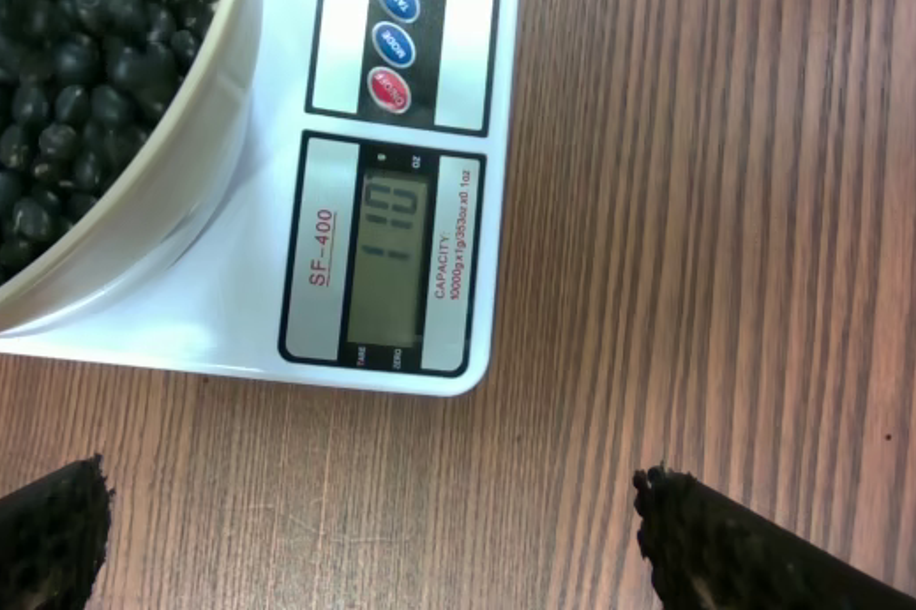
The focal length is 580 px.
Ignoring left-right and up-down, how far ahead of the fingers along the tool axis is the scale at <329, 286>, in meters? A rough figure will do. 0.08 m
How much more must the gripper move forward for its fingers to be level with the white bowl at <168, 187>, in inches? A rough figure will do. 1 in
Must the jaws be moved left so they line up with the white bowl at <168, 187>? Yes
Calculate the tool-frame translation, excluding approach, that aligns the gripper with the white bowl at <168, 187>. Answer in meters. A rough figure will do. Left 0.04 m; up 0.04 m
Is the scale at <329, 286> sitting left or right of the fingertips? Left
